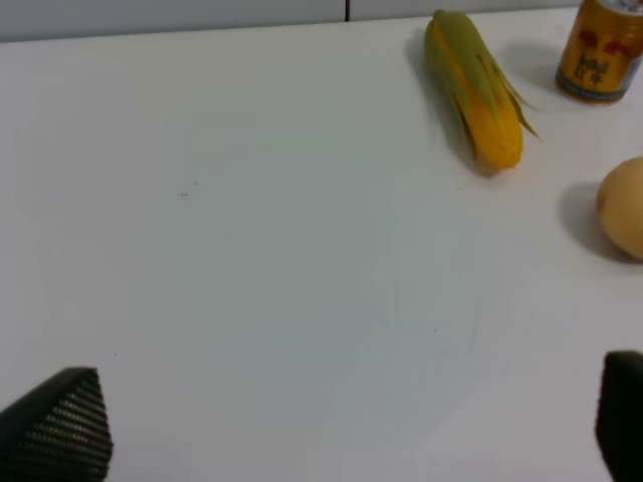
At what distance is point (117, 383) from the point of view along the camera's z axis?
381 millimetres

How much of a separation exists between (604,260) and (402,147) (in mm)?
179

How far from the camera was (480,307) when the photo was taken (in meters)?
0.414

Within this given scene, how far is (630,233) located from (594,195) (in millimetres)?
60

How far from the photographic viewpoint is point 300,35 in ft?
2.024

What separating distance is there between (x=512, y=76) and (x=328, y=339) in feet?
1.073

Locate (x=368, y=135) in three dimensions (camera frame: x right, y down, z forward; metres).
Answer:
(0.041, -0.088, 0.526)

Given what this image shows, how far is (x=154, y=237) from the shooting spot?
0.454 metres

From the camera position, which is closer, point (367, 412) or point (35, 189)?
point (367, 412)

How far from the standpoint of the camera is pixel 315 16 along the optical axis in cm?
62.0

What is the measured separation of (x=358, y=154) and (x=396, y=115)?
60mm

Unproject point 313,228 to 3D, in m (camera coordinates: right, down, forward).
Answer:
(-0.005, -0.007, 0.459)

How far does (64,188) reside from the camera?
0.486 meters

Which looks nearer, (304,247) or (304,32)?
(304,247)

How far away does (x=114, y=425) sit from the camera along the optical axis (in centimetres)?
36.2

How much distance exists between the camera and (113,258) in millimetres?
442
